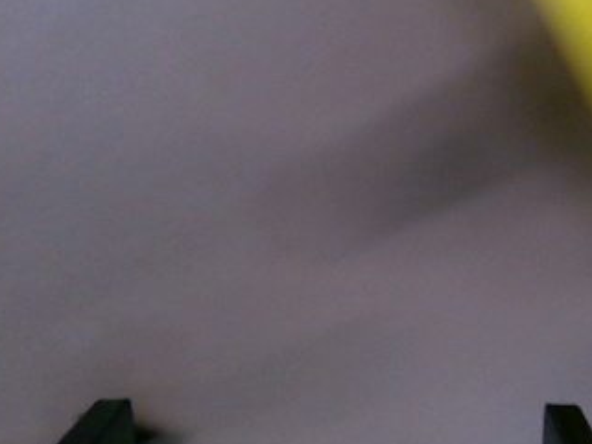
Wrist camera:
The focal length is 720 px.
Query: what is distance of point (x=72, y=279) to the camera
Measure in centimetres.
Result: Around 27.6 cm.
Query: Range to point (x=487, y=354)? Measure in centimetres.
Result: Its depth is about 26.5 cm.
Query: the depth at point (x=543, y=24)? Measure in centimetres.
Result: Around 20.3 cm.
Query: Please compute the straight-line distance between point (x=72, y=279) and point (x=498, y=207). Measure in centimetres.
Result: 15.6 cm or so.
